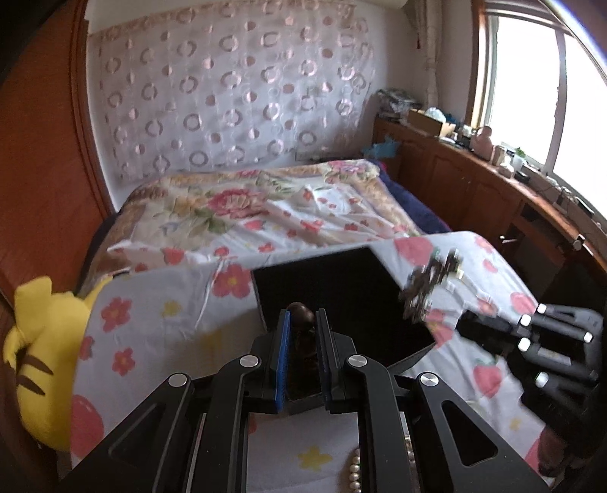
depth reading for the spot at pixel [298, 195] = 37.2 inches
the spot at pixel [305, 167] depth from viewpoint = 48.1 inches
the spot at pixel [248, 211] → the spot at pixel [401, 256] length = 27.5 inches
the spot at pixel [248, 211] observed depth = 35.1 inches
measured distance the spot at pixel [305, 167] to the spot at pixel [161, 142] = 48.6 inches
